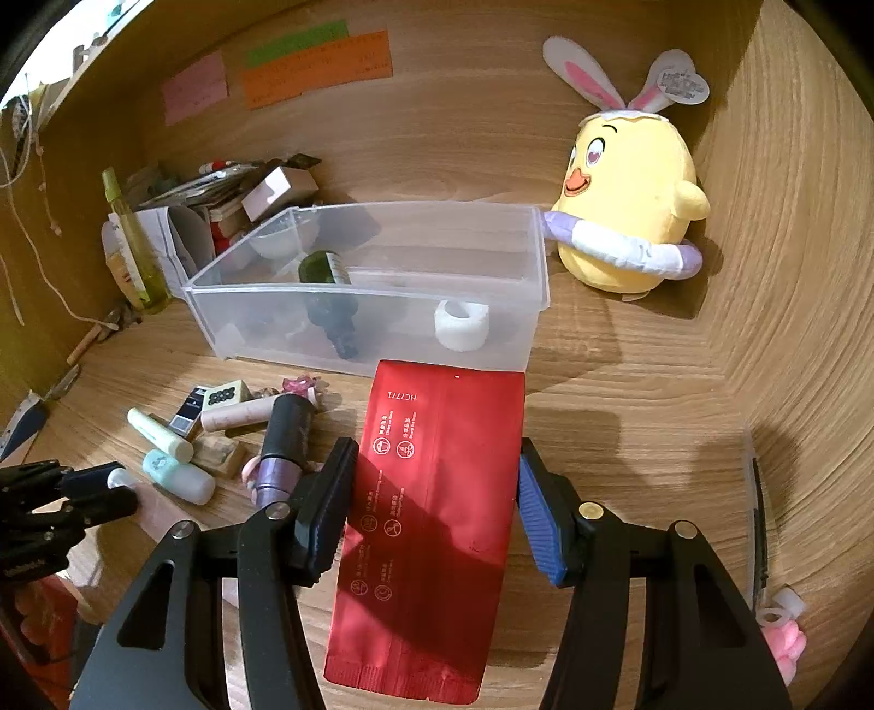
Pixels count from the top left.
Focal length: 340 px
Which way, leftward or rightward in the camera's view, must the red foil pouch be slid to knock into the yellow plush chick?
Rightward.
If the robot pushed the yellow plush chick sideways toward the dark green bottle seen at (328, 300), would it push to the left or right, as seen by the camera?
Left.
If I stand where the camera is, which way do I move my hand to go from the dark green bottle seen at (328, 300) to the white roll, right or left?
Right.
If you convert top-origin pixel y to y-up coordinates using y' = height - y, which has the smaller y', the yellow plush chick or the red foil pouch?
The red foil pouch.
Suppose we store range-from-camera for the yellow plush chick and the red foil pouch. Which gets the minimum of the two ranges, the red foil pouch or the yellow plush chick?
The red foil pouch.
